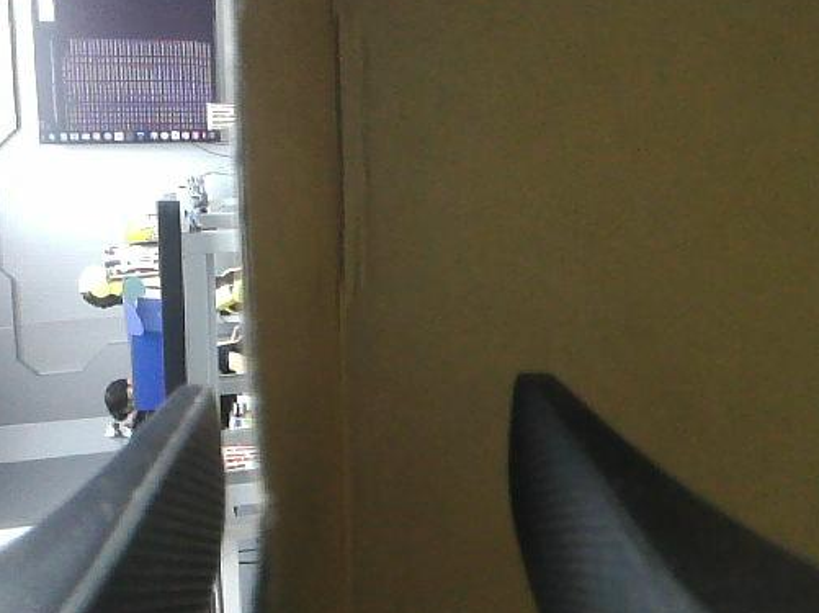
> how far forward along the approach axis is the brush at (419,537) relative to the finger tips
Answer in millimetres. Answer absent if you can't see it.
absent
